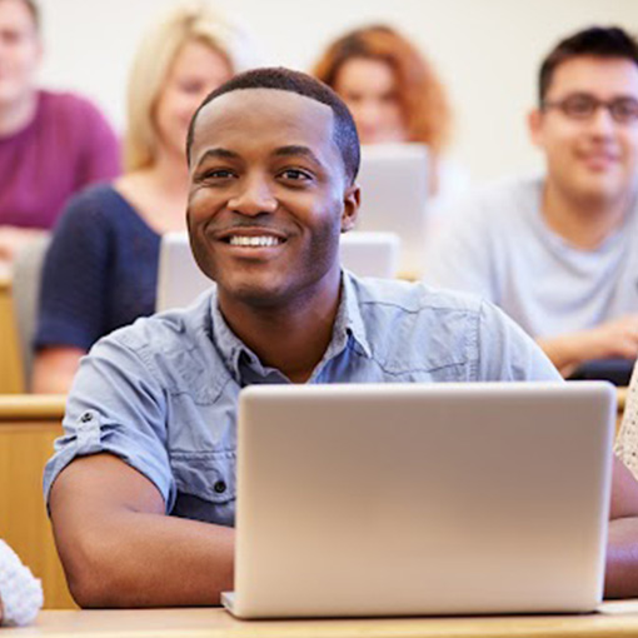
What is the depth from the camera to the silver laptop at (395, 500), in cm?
220.0
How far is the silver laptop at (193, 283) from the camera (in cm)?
403.3
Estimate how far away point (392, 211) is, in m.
5.459
